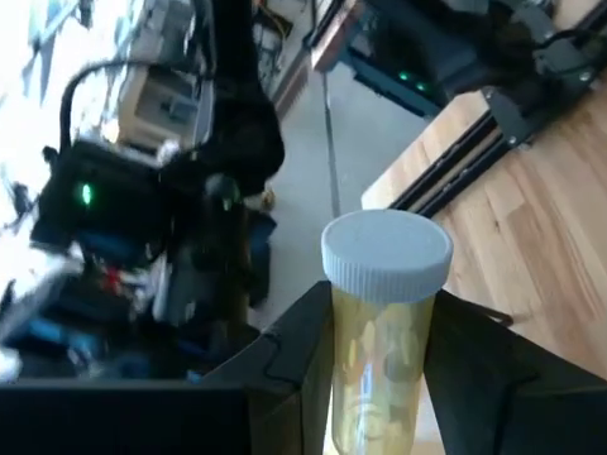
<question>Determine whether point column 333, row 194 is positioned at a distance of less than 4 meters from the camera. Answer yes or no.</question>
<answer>yes</answer>
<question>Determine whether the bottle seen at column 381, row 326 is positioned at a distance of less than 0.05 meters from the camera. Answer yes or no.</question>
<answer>no</answer>
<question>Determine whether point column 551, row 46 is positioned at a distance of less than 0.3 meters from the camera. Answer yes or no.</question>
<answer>no</answer>
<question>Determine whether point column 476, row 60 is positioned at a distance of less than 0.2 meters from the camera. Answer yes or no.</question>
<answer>no</answer>
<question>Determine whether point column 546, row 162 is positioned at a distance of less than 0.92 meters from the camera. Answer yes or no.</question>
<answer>yes</answer>
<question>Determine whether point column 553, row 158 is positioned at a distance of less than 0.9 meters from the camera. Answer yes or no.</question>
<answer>yes</answer>
